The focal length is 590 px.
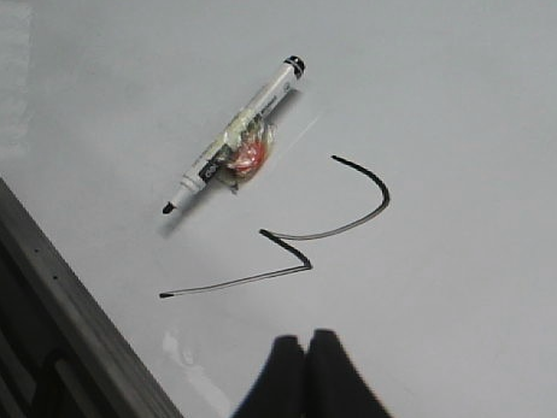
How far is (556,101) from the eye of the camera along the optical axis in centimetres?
34.2

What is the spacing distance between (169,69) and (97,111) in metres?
0.07

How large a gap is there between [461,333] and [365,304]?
5.2cm

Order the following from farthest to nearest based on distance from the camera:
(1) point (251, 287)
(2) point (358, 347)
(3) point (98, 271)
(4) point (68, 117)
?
(4) point (68, 117) → (3) point (98, 271) → (1) point (251, 287) → (2) point (358, 347)

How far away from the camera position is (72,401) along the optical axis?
0.40 metres

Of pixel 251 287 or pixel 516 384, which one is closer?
pixel 516 384

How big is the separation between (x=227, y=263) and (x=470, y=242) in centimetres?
14.4

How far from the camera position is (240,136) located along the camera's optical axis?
38.6cm

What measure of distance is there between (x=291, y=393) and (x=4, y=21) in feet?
2.12

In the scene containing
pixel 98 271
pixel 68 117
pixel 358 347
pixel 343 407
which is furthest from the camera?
pixel 68 117

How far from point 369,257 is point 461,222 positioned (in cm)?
5.4

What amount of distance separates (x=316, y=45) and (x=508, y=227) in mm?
211

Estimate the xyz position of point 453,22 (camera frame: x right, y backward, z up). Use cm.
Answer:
(12.2, -40.7, 13.0)

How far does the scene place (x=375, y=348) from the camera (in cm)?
29.9

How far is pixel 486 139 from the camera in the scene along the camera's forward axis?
0.34 m

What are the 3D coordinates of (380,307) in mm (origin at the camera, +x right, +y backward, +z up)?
(54, -310, -52)

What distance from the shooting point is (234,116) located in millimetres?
432

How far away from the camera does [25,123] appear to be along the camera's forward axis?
0.51 meters

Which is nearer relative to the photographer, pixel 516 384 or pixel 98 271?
pixel 516 384

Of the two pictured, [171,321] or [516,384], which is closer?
[516,384]

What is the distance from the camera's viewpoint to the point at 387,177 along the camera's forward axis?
0.35m

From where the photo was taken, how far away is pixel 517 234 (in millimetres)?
304

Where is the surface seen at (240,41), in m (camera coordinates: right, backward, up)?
(-0.030, -0.478, 0.134)
